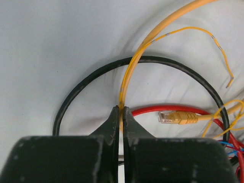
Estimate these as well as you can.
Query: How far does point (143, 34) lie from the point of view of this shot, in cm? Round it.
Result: 13 cm, roughly.
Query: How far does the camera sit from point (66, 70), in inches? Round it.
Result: Roughly 5 in.
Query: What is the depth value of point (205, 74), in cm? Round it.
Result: Its depth is about 16 cm.
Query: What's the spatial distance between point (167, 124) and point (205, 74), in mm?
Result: Just about 71 mm.
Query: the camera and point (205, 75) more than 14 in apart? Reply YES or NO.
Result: NO
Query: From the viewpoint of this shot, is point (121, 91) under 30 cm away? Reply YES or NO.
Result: YES
